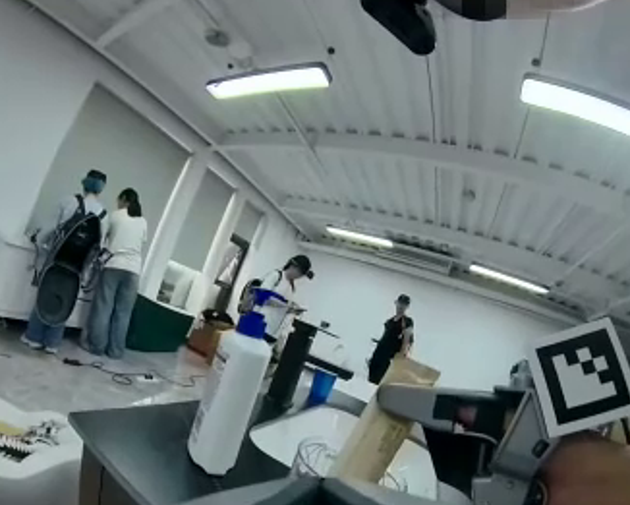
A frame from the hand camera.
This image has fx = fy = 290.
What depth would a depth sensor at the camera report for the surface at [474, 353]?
~3.91 metres
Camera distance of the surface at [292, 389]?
~0.52 metres
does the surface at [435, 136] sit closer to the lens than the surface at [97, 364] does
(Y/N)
N
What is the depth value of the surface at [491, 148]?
~2.34 metres
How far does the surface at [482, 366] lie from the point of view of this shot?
~3.81 metres
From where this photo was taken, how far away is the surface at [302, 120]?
~3.08 metres
